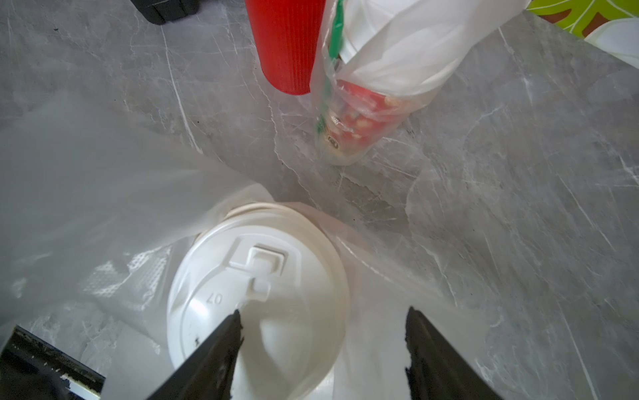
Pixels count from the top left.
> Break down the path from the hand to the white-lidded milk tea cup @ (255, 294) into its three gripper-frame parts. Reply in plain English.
Getting the fingertips onto the white-lidded milk tea cup @ (255, 294) requires moving 2.8 cm to the left, 1.0 cm up and 0.7 cm forward.
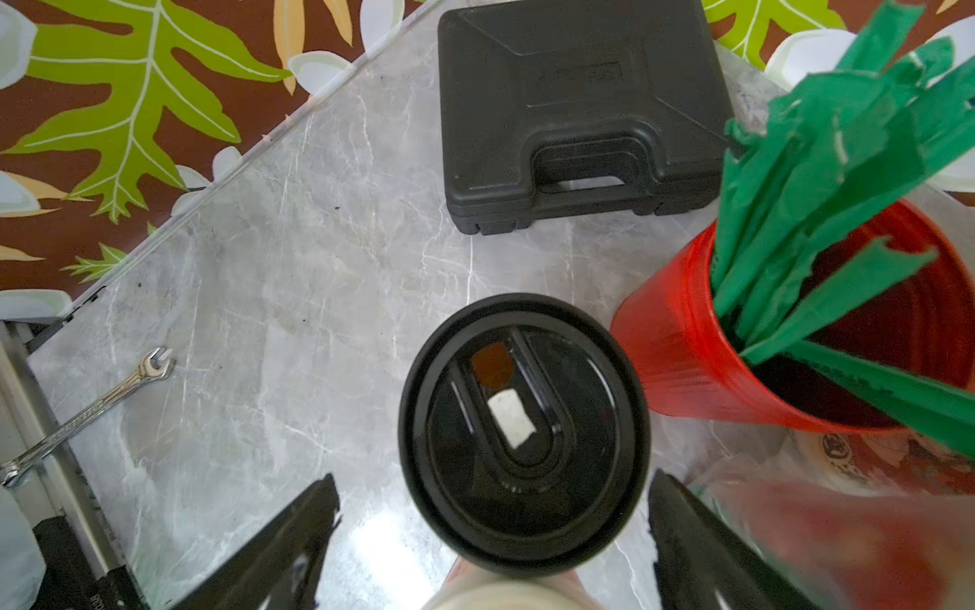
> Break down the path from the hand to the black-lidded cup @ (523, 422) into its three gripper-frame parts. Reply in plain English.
Getting the fingertips onto the black-lidded cup @ (523, 422) requires moving 1.2 cm to the right, 0.6 cm up and 2.1 cm forward.
